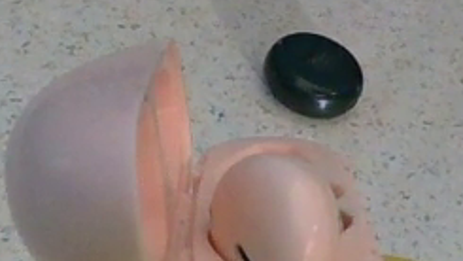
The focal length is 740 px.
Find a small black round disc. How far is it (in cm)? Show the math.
Position in the image: (312, 72)
Opposite edges: (268, 53), (358, 98)
Apparent size = √((358 - 268)² + (98 - 53)²) = 101 px
Physical size ≈ 4.8 cm
Distance from the camera = focal length × physical size / apparent size = 740 × 4.8 / 101 = 35.2 cm
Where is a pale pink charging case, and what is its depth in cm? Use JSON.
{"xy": [110, 195], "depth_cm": 6.3}
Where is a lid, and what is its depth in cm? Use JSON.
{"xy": [102, 142], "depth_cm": 6.7}
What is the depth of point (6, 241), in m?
0.266
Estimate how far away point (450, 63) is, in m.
0.414
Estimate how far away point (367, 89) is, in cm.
37.9
